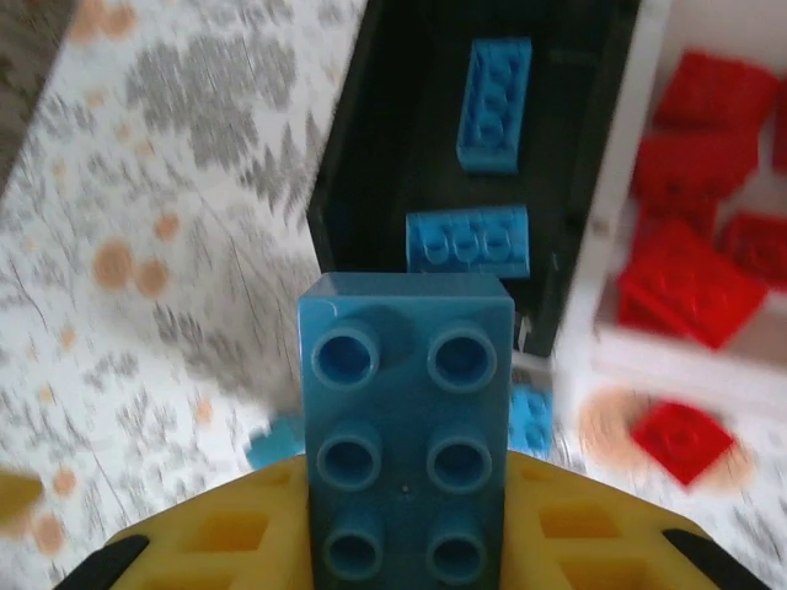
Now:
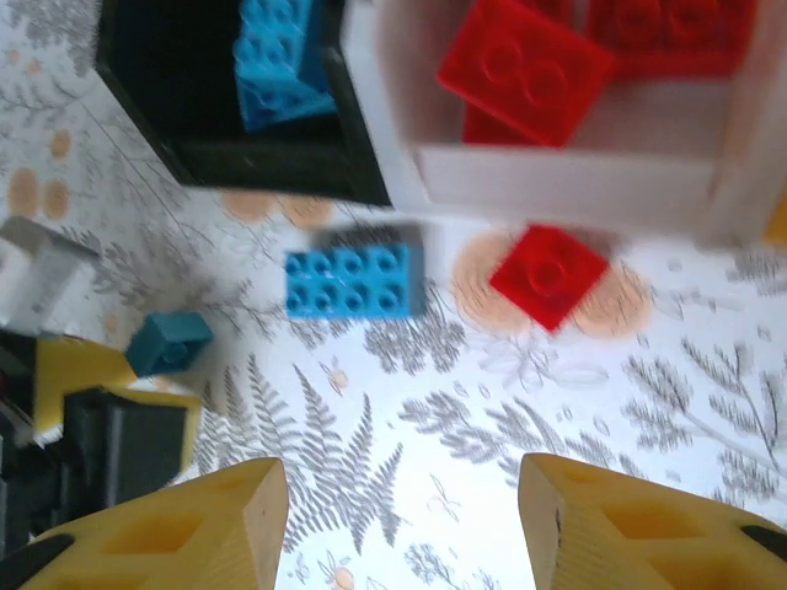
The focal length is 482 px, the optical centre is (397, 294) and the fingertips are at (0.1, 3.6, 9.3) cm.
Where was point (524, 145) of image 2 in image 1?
[670, 334]
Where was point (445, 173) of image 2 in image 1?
[617, 354]
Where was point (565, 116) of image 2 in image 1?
[721, 327]
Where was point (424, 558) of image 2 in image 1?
out of view
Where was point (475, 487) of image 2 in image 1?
out of view
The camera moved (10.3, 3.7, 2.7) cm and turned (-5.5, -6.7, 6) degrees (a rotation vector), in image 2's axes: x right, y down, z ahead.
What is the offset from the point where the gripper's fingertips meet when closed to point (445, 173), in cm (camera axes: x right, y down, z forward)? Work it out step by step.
In image 1: (617, 354)
Lens distortion: small
With the camera's turn undone = (617, 354) rotated by (5.5, 6.7, -6) degrees = (691, 282)
Parallax in x = 691 - 445 = 246 px
Pixels from centre = 691 - 397 = 294 px
Depth = (focal length × move right - pixels from centre × move ahead) / parallax = (482 × 10.3 - 294 × 2.7) / 246 = (4964.6 - 793.8) / 246 = 4170.8 / 246 = 17.0 cm
Right of the camera = (x - centre x) × depth / focal length = (445 - 397) × 17.0 / 482 = 1.7 cm
Down from the camera = (y - centre y) × depth / focal length = (173 - 294) × 17.0 / 482 = -4.3 cm
From the fingertips = (right, down, depth) - fingertips = (1.7, -4.3, 17.0) - (0.1, 3.6, 9.3) = (1.6, -7.9, 7.7) cm
Between the fingers? no
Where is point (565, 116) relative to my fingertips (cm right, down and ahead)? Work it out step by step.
In image 1: (721, 327)
Lens distortion: small
With the camera's turn undone = (721, 327) rotated by (5.5, 6.7, -6) degrees = (810, 241)
Parallax in x = 810 - 565 = 245 px
Pixels from centre = 810 - 397 = 413 px
Depth = (focal length × move right - pixels from centre × move ahead) / parallax = (482 × 10.3 - 413 × 2.7) / 245 = (4964.6 - 1115.1) / 245 = 3849.5 / 245 = 15.7 cm
Right of the camera = (x - centre x) × depth / focal length = (565 - 397) × 15.7 / 482 = 5.5 cm
Down from the camera = (y - centre y) × depth / focal length = (116 - 294) × 15.7 / 482 = -5.8 cm
From the fingertips = (right, down, depth) - fingertips = (5.5, -5.8, 15.7) - (0.1, 3.6, 9.3) = (5.4, -9.4, 6.4) cm
Between the fingers? no
